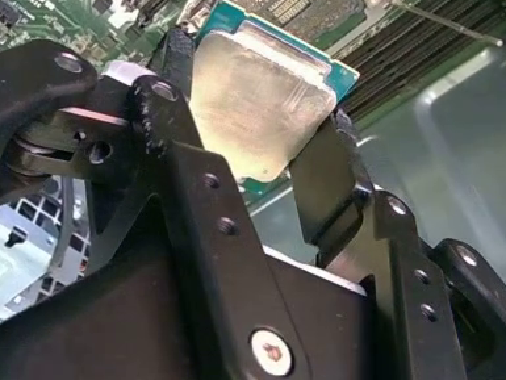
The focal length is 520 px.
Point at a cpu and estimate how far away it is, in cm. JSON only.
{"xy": [259, 96], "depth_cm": 14.3}
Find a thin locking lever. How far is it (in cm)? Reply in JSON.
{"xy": [447, 23], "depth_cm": 26.8}
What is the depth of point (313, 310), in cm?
8.2
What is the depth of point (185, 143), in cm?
9.8
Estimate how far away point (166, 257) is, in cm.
7.7
